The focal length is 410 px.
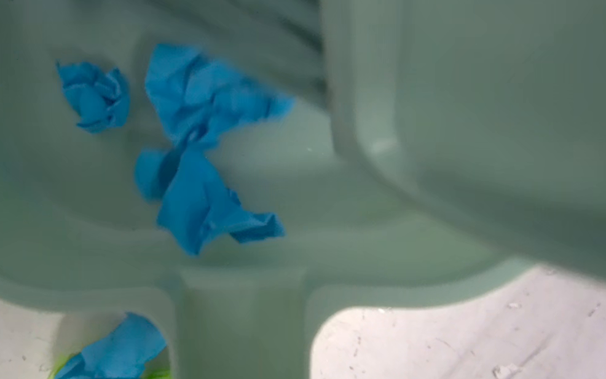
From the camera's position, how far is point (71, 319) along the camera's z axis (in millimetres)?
122

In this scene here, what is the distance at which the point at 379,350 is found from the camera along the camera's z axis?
0.443 ft

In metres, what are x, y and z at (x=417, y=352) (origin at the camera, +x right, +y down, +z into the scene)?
(0.035, 0.048, 0.137)

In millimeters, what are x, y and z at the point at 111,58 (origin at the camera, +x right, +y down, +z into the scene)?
(-48, -31, 99)

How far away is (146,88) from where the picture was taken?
96mm

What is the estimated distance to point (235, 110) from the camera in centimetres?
10.0

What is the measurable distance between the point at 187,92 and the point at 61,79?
3.2 cm

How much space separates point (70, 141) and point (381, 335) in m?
0.104

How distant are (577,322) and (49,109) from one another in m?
0.163

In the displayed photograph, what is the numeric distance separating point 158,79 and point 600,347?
0.498ft

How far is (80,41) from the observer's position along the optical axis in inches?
3.81

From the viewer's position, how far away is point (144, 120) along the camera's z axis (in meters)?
0.101

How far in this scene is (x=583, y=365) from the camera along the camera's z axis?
0.144m

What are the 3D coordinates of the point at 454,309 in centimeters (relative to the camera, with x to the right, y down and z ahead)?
(4.5, 3.4, 13.4)

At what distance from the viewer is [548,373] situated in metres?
0.143

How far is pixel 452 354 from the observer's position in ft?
0.453
